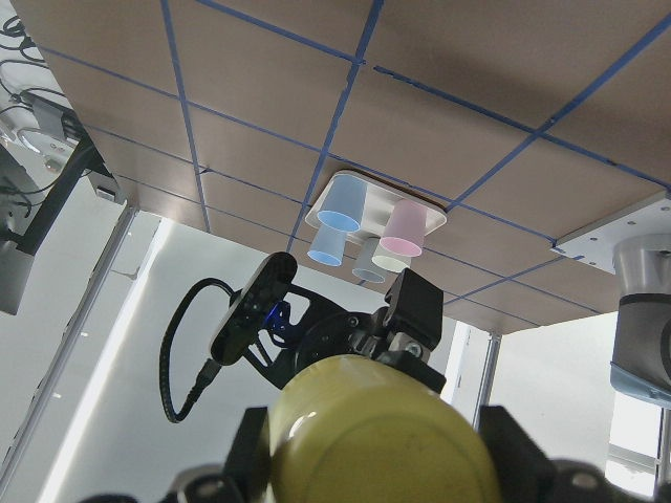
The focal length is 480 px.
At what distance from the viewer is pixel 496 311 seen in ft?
4.393

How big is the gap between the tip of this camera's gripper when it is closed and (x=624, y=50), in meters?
0.462

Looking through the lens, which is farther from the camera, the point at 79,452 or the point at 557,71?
the point at 79,452

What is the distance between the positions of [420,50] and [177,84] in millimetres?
396

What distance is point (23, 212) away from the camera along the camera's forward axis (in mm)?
1153

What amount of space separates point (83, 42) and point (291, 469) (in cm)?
78.0

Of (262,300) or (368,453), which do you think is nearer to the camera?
(368,453)

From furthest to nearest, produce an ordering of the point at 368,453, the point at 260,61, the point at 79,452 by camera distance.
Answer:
the point at 79,452 → the point at 260,61 → the point at 368,453

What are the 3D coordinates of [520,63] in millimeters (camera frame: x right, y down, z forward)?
(187, -193, 505)

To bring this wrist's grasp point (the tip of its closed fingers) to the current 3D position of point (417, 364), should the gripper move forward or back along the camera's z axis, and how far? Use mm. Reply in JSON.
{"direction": "forward", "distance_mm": 26}

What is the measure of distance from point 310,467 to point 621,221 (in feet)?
2.387

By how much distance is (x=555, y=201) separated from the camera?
731 mm

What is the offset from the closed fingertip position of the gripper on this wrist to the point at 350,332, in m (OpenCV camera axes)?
(-0.005, -0.007, 0.146)

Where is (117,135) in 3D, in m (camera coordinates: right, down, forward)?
(-0.451, -0.227, 0.976)

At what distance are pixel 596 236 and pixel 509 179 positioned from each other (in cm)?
18.6

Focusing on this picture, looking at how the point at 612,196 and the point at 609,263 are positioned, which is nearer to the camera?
the point at 612,196

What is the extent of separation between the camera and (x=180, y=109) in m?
0.804

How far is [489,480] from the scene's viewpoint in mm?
108

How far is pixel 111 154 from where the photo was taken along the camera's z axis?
3.567ft

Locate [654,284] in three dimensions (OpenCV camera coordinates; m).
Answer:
(0.452, 0.052, 0.697)

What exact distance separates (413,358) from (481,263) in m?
0.907

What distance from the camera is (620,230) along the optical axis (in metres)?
0.730

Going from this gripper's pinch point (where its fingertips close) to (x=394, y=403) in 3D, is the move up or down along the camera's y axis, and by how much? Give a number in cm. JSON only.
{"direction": "up", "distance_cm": 2.0}

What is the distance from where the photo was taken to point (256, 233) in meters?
1.315

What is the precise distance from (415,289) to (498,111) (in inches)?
15.77

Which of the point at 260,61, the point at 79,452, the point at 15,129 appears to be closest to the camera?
the point at 260,61

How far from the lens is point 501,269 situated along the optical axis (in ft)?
3.447
